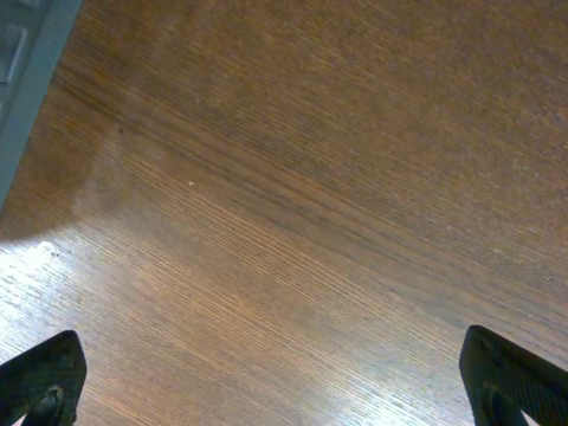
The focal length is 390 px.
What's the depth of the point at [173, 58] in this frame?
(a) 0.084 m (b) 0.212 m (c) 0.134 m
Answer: (b)
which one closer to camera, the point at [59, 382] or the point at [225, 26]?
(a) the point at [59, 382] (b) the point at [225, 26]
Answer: (a)
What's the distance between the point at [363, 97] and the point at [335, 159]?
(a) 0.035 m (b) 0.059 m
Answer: (a)
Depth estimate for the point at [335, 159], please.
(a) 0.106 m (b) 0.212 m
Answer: (b)
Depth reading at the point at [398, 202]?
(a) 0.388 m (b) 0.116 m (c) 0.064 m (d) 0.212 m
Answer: (d)
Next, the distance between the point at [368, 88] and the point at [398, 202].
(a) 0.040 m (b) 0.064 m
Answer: (b)
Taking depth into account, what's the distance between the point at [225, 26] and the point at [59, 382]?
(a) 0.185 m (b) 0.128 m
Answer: (a)
